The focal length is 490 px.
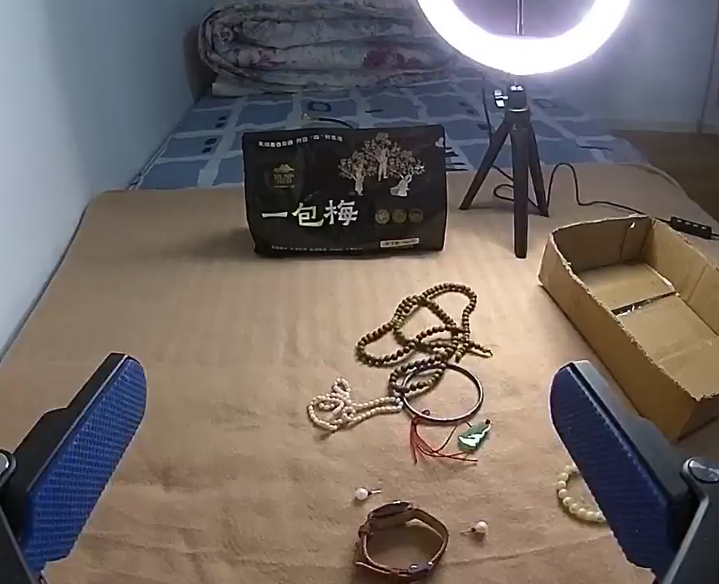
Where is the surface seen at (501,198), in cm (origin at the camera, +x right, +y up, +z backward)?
(21.4, 13.8, -71.2)

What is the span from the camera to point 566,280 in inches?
18.28

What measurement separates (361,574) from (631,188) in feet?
2.395

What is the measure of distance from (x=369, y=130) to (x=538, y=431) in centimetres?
36.7

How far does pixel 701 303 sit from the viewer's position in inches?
18.26

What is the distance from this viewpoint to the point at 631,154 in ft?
2.847

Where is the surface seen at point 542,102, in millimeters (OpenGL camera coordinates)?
(495, 491, -1180)

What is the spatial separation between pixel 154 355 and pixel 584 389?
444mm

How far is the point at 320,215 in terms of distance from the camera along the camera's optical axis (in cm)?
57.8

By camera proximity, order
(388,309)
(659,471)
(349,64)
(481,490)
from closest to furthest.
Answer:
1. (659,471)
2. (481,490)
3. (388,309)
4. (349,64)

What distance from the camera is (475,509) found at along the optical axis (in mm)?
335

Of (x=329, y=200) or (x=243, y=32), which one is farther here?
(x=243, y=32)

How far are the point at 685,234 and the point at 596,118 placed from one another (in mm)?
1552

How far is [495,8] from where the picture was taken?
18.74 inches

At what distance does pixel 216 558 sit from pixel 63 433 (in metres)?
0.282

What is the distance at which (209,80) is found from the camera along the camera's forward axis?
1.318 metres

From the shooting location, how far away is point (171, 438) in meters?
0.385

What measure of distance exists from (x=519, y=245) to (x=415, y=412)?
0.959 feet

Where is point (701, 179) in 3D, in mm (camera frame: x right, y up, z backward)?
(1317, 376, -1520)

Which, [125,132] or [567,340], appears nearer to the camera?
[567,340]

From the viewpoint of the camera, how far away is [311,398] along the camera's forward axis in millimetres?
426

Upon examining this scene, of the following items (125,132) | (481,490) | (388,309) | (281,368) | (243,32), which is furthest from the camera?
(243,32)

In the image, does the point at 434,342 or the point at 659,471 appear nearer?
the point at 659,471
